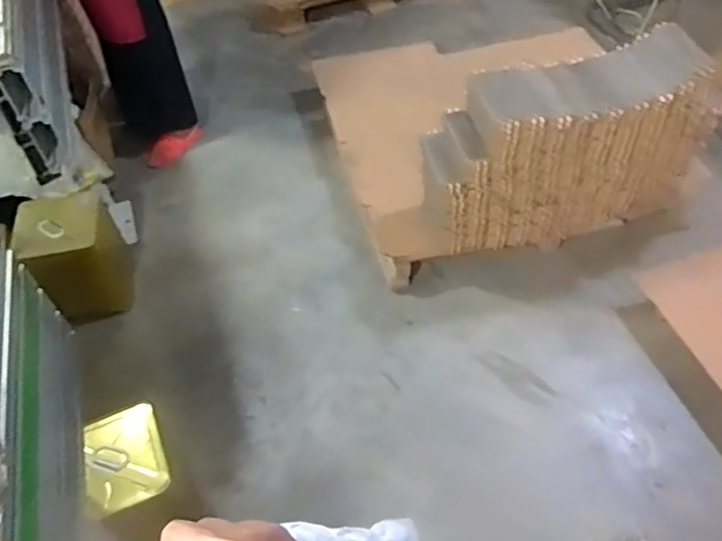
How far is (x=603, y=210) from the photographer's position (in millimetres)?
2034

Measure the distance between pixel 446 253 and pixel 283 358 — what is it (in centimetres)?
59.4

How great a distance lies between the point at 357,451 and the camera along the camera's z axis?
5.601ft

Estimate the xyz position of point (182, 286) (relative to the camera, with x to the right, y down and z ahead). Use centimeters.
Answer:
(-61.8, 6.3, 223.4)

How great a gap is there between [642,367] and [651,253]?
22.97 inches

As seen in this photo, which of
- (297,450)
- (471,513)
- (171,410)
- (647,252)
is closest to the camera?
(471,513)

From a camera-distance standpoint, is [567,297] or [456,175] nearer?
[456,175]

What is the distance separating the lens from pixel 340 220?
7.545ft

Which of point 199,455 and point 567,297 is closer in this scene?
point 199,455

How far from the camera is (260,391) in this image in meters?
1.76

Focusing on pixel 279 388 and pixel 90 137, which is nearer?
pixel 279 388

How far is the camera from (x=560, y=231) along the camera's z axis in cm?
203.9

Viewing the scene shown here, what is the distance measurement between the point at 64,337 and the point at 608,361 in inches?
54.41

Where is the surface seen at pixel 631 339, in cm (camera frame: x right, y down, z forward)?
(78.4, 20.3, 180.1)

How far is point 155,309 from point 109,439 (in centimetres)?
76.7

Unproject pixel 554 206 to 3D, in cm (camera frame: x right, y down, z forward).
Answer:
(58.3, -18.9, 191.6)

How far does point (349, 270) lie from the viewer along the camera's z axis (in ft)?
7.23

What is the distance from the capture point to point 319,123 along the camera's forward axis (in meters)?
2.73

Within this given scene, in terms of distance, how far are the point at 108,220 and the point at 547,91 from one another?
4.438 ft

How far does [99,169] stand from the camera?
1981 mm

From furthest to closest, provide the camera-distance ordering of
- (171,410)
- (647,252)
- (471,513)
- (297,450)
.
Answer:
(647,252) → (171,410) → (297,450) → (471,513)

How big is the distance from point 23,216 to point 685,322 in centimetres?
203.8

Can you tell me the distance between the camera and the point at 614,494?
1.44 meters
